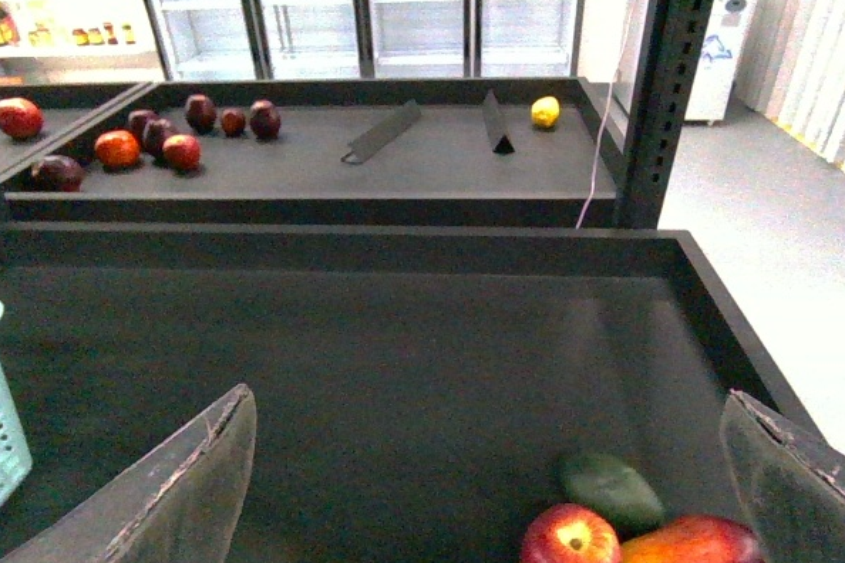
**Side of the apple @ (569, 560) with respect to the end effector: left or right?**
Relative to the gripper, the apple @ (569, 560) is on the right.

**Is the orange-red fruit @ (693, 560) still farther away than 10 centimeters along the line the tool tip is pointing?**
yes

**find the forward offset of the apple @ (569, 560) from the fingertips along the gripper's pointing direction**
The remaining forward travel before the fingers are even with the apple @ (569, 560) is 19 centimeters.

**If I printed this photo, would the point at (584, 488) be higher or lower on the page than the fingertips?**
The point at (584, 488) is lower in the photo.

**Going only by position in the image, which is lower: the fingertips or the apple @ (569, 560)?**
In the image, the apple @ (569, 560) appears lower than the fingertips.

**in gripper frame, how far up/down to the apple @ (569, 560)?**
The gripper's vertical error to the apple @ (569, 560), expressed in its own frame, is 32 centimeters down.

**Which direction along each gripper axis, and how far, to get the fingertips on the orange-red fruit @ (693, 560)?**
Using the gripper's own axes, the move from the fingertips to the orange-red fruit @ (693, 560) is 19 centimeters right, 34 centimeters down and 19 centimeters forward.

